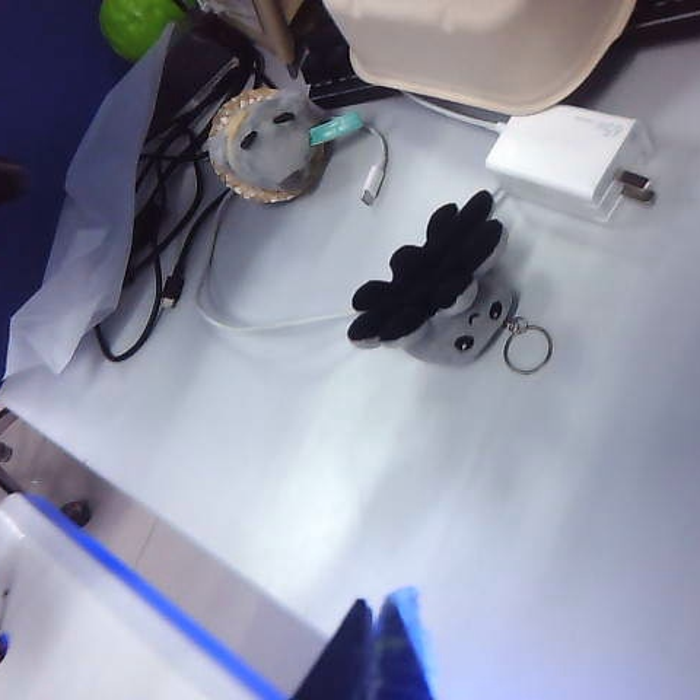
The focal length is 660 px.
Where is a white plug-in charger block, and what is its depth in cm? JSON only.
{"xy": [566, 156], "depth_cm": 31.5}
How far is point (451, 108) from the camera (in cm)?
40.0
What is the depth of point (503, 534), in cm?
29.9
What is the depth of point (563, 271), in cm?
33.1
